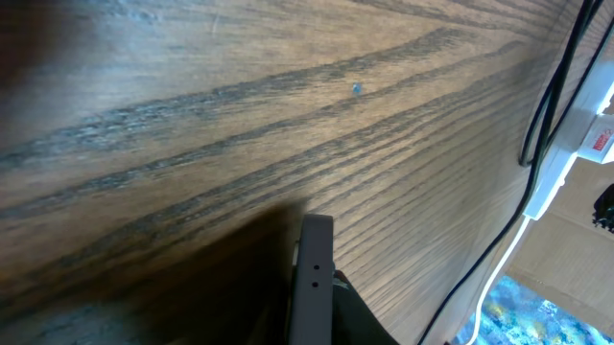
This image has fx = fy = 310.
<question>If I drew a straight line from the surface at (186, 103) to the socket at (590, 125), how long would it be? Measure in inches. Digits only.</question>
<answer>17.7</answer>
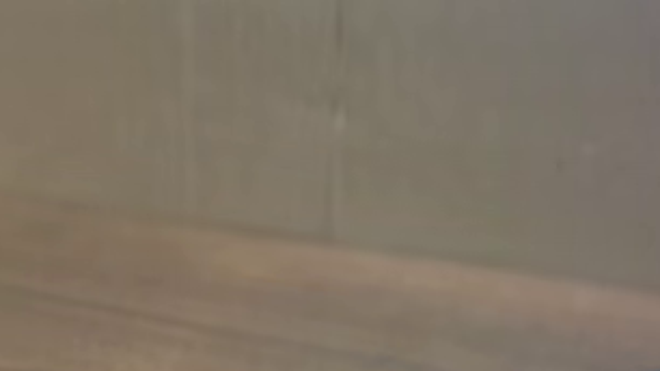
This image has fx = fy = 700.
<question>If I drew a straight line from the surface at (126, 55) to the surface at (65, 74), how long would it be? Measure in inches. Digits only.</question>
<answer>2.9</answer>
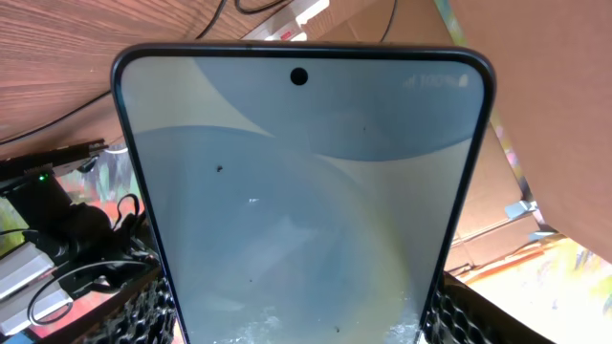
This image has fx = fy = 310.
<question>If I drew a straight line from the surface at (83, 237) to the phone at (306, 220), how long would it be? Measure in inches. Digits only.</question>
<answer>20.1</answer>
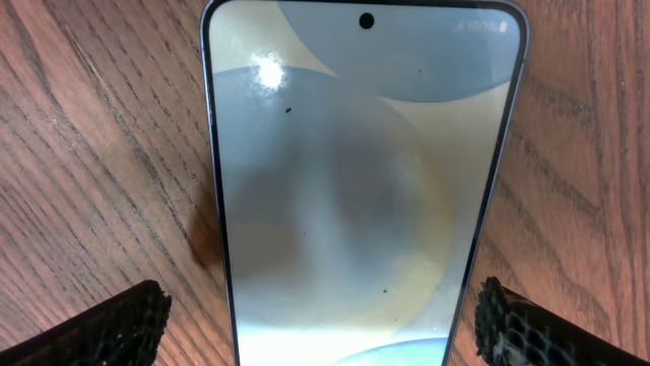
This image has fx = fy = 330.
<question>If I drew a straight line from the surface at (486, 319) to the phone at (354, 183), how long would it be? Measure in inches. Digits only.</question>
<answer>2.2</answer>
